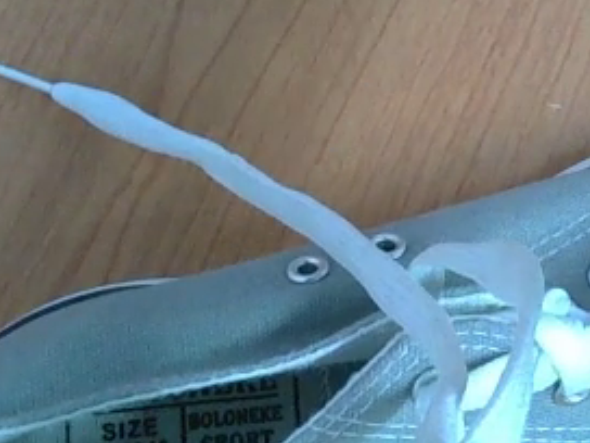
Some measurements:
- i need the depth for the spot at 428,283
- The camera is 158mm from the spot at 428,283.
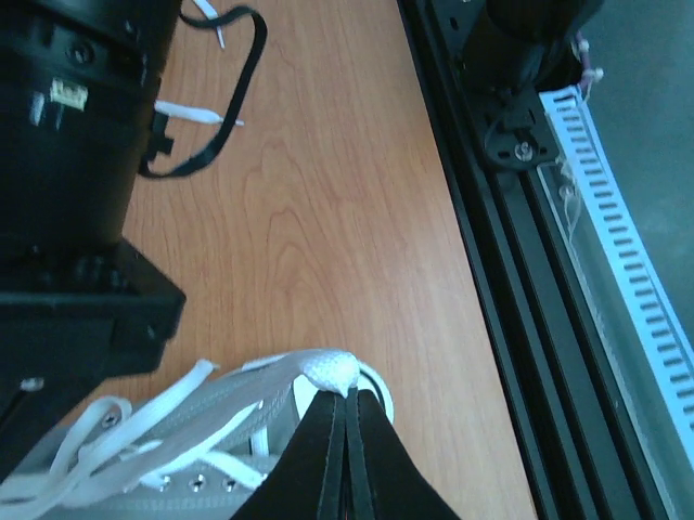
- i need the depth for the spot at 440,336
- The camera is 306mm from the spot at 440,336.
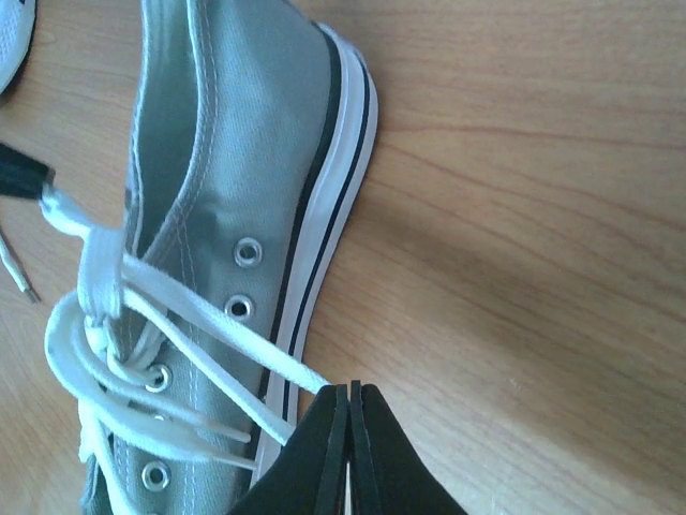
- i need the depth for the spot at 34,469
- The camera is 262mm from the spot at 34,469.
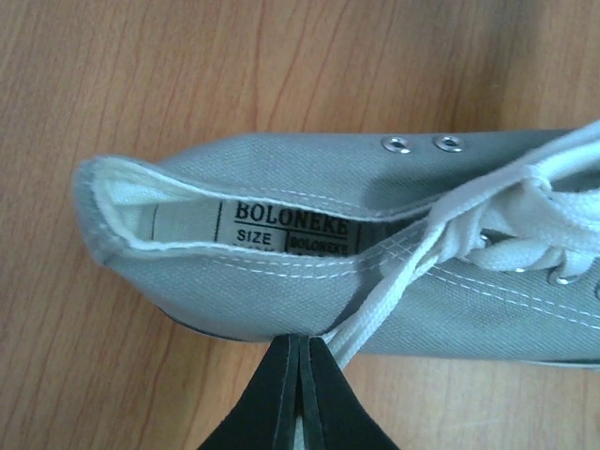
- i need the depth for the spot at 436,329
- The camera is 99mm from the spot at 436,329.
